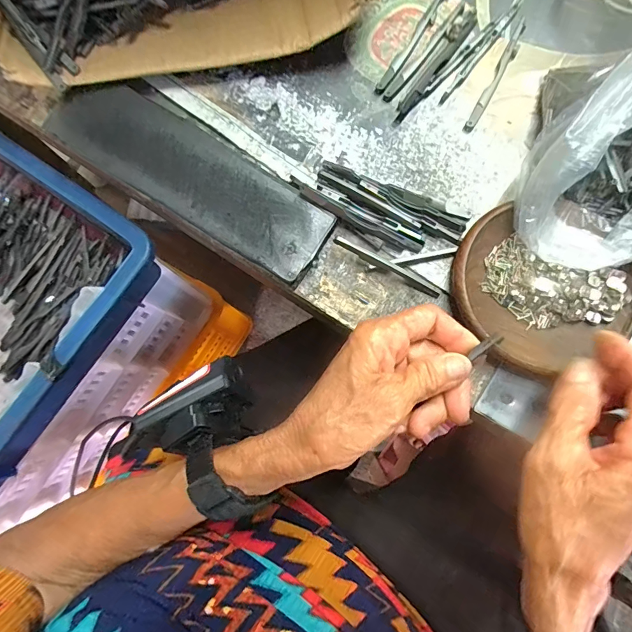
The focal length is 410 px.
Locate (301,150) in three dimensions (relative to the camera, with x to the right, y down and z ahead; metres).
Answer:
(-0.011, -0.121, 0.298)

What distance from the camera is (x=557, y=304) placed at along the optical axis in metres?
0.262

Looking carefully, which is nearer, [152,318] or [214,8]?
[214,8]

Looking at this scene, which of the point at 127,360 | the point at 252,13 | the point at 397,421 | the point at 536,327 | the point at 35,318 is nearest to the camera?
the point at 397,421

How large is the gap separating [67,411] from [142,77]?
0.353 meters

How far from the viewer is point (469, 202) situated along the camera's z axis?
288 millimetres

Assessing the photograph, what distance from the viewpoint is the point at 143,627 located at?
0.209 meters

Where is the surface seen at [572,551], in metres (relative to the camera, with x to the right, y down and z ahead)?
(0.114, 0.105, 0.182)

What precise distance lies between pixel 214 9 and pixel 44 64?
125 mm

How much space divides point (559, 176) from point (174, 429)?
0.263 m

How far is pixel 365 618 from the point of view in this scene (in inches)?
10.83

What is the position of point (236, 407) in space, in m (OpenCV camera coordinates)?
(-0.049, 0.057, 0.254)

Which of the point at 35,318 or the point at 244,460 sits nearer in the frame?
the point at 244,460

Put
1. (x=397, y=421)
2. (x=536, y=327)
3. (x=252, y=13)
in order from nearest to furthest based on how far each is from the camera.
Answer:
(x=397, y=421) < (x=536, y=327) < (x=252, y=13)

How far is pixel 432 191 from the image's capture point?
0.951 feet

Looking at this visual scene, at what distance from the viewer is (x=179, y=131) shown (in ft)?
0.941

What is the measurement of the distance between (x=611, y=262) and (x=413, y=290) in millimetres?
118

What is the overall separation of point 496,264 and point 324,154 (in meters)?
0.142

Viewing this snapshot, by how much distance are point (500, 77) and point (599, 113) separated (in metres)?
0.103

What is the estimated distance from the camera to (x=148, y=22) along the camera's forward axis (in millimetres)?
287

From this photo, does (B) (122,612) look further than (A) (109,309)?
No

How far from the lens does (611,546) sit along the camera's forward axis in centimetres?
17.9

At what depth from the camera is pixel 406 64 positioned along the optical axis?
30.2 centimetres
